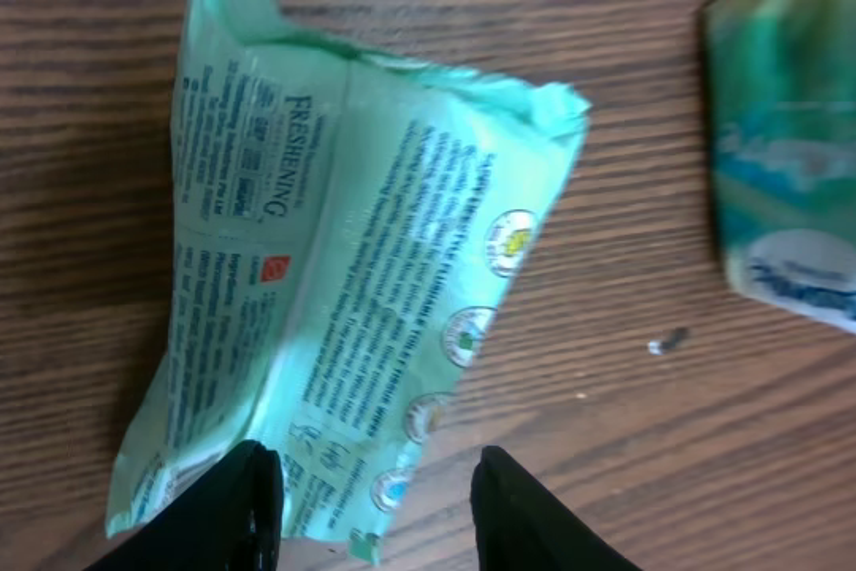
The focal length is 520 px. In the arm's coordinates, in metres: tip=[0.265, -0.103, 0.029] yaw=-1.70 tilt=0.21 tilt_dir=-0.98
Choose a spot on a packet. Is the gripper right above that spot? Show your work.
Packet: pixel (373, 164)
Going straight down, the gripper lands at: (359, 433)
Offset right in the image: about 0.002 m
Offset up in the image: about 0.054 m
Image right, in the arm's axes = (cos(yaw), sin(yaw)) = (cos(-1.70), sin(-1.70)) = (-0.129, -0.992)
Image up, in the arm's axes = (-sin(yaw), cos(yaw)) = (0.992, -0.129)
Move = offset right * image right + offset up * image up = 0.002 * (-0.129, -0.992) + 0.054 * (0.992, -0.129) = (0.053, -0.009) m
Goal = tip + move = (0.265, -0.103) + (0.053, -0.009) = (0.318, -0.112) m
Distance to move = sqrt(0.053^2 + (-0.009)^2) = 0.054 m
Lined up (within 0.02 m)? 0.054 >= 0.02, so no
